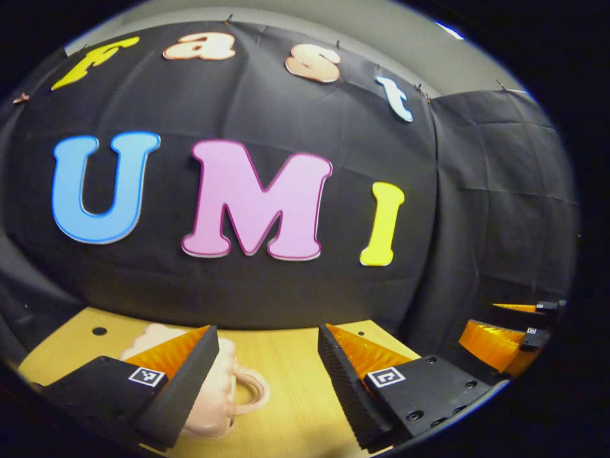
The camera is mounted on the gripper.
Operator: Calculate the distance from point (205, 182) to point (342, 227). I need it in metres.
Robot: 0.385 m.
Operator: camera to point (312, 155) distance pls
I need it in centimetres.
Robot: 52.6 cm.
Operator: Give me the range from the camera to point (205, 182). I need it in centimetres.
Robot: 42.7 cm.
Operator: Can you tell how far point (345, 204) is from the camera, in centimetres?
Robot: 58.9 cm.
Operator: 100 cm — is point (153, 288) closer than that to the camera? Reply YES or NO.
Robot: YES.
